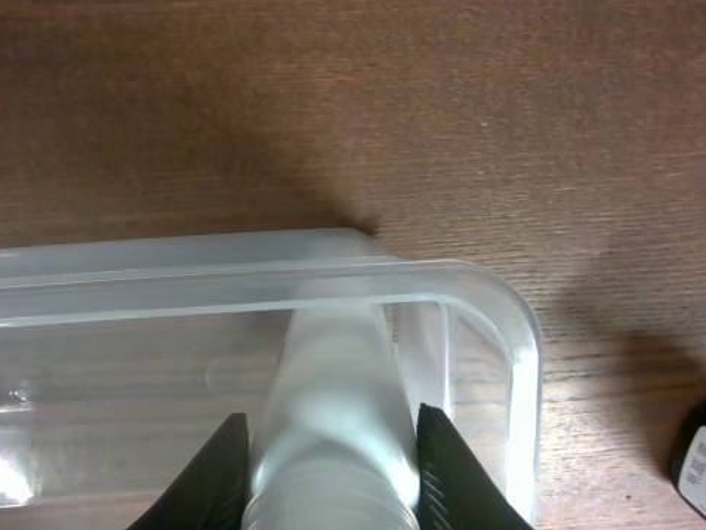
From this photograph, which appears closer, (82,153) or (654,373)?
(82,153)

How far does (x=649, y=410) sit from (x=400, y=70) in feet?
0.613

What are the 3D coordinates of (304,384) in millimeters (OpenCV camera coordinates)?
(-10, 23, 93)

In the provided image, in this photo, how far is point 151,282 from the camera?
3.59 inches

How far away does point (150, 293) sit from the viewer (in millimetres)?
90

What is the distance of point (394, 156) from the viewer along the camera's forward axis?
18.1 cm

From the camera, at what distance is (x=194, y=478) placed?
66 millimetres

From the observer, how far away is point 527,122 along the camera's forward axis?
18.5 centimetres

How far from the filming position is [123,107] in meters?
0.163

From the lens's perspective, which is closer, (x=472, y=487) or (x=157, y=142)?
(x=472, y=487)

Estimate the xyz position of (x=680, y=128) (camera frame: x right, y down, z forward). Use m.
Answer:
(0.125, -0.053, 0.194)

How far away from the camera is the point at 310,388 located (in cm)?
9.1

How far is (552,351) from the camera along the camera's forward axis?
21.3 cm

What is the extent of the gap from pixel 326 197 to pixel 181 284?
9.8 centimetres

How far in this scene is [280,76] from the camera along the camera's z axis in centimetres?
16.8

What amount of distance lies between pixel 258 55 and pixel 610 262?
6.34 inches

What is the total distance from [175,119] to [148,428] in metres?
0.128

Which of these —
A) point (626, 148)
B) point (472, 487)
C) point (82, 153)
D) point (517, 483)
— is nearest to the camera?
point (472, 487)

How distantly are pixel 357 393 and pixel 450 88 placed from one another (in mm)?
129

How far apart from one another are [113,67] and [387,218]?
11.2 centimetres

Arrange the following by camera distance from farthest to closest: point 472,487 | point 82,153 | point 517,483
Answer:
point 82,153 → point 517,483 → point 472,487

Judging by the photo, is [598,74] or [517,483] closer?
[517,483]

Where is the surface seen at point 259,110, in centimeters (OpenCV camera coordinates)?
(-3.4, -5.6, 17.0)
